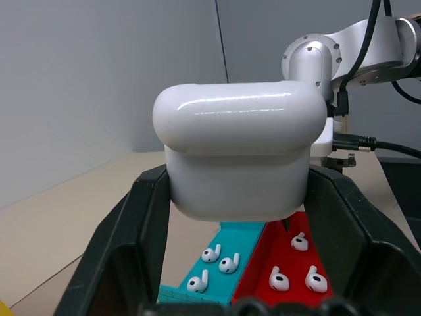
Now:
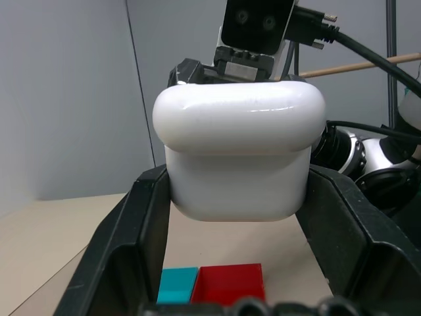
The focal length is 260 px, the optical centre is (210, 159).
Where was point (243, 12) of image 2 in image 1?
out of view
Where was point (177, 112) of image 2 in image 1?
moved
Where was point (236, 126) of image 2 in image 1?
moved
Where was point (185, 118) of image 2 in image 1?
moved
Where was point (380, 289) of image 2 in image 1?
on the gripper
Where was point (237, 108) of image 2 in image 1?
moved
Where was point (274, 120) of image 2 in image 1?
moved
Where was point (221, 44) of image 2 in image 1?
out of view
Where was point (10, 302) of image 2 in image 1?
hidden
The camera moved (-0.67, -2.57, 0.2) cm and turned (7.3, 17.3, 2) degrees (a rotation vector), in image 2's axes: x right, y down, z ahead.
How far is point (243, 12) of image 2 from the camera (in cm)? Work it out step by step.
In image 1: out of view, so can't triangulate
Depth ~ 15.1 cm
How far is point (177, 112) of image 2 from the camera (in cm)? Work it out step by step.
In image 1: it moved, so can't triangulate
Depth ~ 7.1 cm
